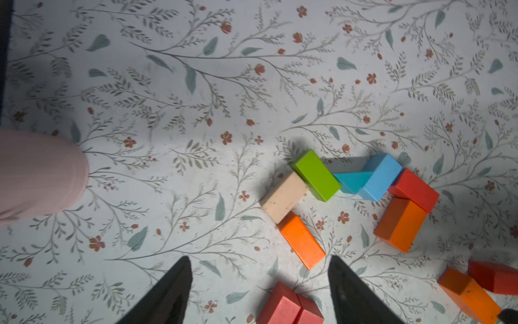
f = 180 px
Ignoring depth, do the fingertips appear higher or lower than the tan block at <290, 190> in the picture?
Lower

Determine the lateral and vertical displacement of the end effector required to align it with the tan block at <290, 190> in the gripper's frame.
3.9 centimetres to the right, then 4.3 centimetres down

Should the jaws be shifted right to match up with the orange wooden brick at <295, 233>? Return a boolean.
True

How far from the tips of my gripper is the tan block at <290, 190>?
13.6 centimetres

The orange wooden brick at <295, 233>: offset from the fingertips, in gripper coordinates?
4.5 centimetres to the right, then 8.5 centimetres down, then 9.8 centimetres forward

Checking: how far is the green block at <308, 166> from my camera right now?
22.8 centimetres

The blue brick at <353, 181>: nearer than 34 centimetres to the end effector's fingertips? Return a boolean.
True

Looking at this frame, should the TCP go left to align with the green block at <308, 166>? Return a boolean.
False

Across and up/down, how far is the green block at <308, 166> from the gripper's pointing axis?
6.2 centimetres to the right, then 2.0 centimetres down

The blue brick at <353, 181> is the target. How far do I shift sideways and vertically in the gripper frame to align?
12.2 centimetres to the right, then 3.8 centimetres down

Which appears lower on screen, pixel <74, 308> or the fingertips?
Pixel <74, 308>

